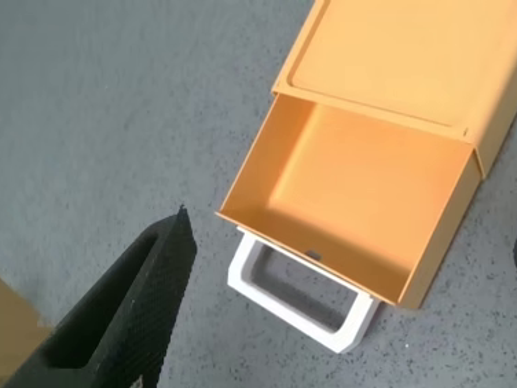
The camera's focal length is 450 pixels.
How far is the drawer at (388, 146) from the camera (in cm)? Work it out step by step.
Real span ≈ 20.4 cm
Edges: (273, 92), (477, 188)
Apparent span = √((477 − 273)² + (188 − 92)²) = 225 px
Distance from the camera = focal length × real span ÷ apparent span = 450 × 20.4 ÷ 225 = 40.8 cm
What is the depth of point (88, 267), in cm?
58.2
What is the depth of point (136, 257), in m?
0.099
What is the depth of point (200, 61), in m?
0.579
